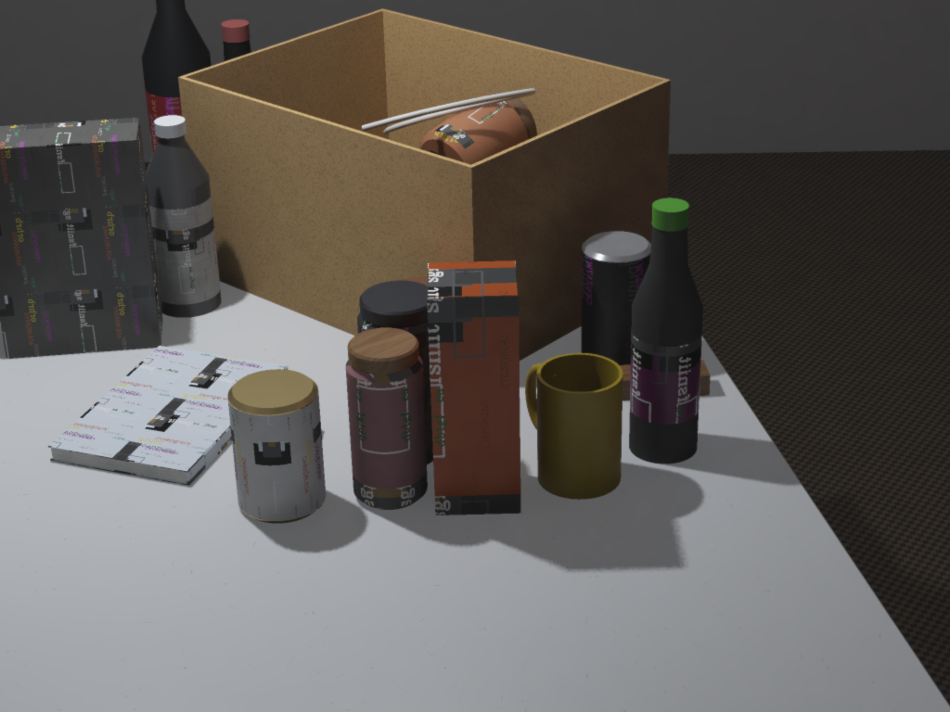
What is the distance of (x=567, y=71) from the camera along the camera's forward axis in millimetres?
1852

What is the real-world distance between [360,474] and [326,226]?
35.2cm

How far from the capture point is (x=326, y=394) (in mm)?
1667

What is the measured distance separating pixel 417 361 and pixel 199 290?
17.14 inches

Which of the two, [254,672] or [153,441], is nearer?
[254,672]

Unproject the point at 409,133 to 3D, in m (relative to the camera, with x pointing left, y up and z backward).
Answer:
(0.075, 0.256, -2.047)

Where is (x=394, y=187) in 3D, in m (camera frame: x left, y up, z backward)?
(0.075, 0.157, -1.652)

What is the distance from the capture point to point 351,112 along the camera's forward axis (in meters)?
2.01

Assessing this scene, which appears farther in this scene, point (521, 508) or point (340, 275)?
point (340, 275)

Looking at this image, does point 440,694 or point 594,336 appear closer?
point 440,694

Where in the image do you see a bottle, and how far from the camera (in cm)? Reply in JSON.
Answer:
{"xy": [182, 224], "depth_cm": 177.0}

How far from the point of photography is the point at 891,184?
4.31m

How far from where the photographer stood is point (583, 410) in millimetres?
1455

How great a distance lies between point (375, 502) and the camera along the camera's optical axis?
147.9 centimetres

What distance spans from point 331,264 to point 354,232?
0.06 m

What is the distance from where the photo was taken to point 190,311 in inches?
71.43

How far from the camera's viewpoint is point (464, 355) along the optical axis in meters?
1.41

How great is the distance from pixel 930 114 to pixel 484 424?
10.816 feet

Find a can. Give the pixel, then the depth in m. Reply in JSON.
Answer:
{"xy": [610, 291], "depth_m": 1.648}
